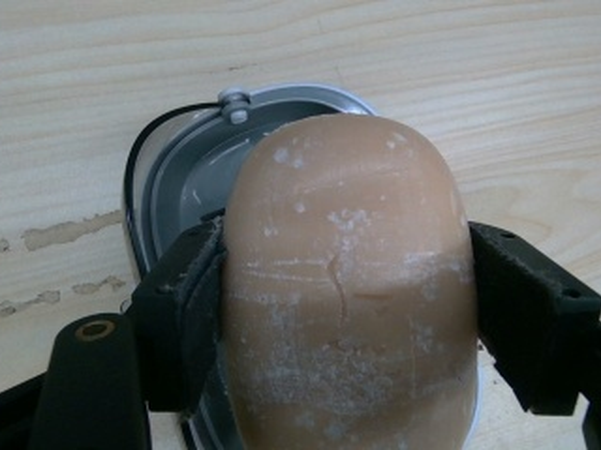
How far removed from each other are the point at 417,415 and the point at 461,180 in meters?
0.133

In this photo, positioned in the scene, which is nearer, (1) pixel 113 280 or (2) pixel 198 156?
(2) pixel 198 156

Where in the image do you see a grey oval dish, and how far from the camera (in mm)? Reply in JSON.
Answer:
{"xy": [179, 177], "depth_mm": 125}

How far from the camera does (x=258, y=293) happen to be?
81 mm

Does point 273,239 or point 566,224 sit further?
point 566,224

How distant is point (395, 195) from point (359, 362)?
0.034 m

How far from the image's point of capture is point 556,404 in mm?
71

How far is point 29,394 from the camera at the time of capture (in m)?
0.065

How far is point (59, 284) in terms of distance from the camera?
0.155 meters

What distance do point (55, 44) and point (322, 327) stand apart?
6.85 inches

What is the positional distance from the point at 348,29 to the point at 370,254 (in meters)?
0.153

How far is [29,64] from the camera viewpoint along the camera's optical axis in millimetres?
170

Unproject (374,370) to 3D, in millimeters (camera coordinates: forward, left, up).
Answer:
(78, -14, -28)

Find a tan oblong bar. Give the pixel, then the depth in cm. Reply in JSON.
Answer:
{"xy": [344, 282], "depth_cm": 7.9}

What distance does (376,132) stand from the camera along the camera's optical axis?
0.090 meters

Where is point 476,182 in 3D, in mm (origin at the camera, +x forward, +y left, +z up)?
(188, -82, 20)

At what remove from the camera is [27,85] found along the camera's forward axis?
0.168 metres

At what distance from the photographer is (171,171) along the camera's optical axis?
122 mm

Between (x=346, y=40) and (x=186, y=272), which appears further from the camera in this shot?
(x=346, y=40)
